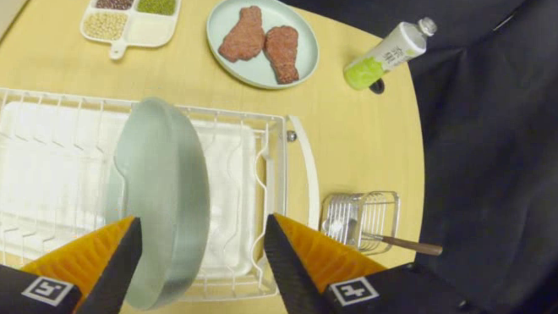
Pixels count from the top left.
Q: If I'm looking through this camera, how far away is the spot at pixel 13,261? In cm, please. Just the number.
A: 21.5
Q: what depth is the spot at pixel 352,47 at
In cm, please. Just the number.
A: 56.1
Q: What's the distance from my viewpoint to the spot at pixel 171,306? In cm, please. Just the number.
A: 31.6
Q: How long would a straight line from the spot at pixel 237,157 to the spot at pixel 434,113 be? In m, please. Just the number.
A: 0.867
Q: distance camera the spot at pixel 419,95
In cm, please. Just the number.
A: 97.5
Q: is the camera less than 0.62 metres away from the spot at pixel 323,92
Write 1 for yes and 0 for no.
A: 1
